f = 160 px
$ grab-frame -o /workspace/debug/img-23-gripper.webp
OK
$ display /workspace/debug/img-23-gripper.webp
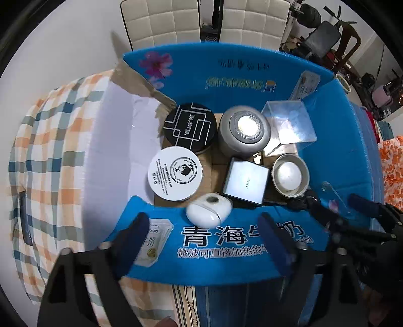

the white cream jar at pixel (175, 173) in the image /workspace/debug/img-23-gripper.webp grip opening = 65 millimeters
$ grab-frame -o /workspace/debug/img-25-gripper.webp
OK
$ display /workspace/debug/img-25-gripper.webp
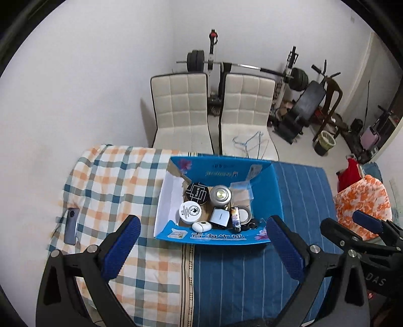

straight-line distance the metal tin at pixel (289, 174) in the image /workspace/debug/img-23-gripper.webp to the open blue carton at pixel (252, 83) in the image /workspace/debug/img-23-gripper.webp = 139 millimeters
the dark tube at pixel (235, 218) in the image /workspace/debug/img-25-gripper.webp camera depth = 426 millimeters
